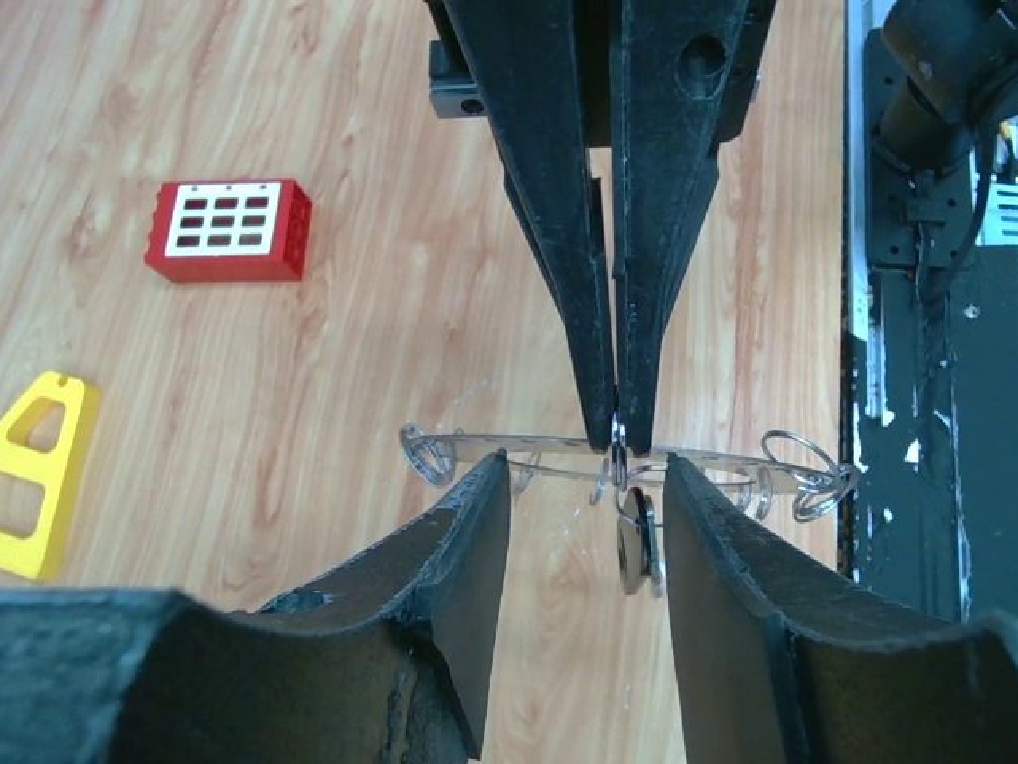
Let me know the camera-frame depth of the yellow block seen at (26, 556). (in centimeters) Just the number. 42.4
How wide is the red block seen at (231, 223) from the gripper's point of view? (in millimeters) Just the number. 68
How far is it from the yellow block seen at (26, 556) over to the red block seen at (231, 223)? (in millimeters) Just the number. 245
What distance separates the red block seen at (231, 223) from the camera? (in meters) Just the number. 0.466
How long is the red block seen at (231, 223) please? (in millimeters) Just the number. 105
